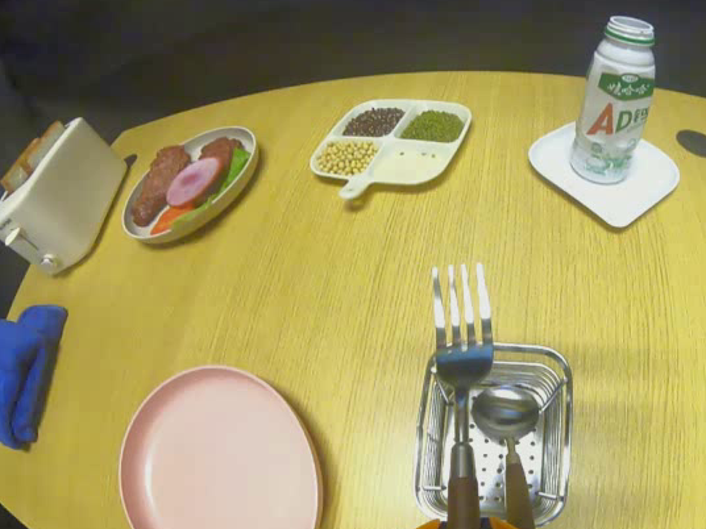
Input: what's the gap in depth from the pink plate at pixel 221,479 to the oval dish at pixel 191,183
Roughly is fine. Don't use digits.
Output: two hundred eleven millimetres
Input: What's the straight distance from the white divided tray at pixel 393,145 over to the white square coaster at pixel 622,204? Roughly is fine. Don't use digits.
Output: two hundred fifty millimetres
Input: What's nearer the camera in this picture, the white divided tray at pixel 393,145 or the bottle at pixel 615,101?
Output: the bottle
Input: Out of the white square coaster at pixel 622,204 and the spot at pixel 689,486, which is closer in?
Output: the spot at pixel 689,486
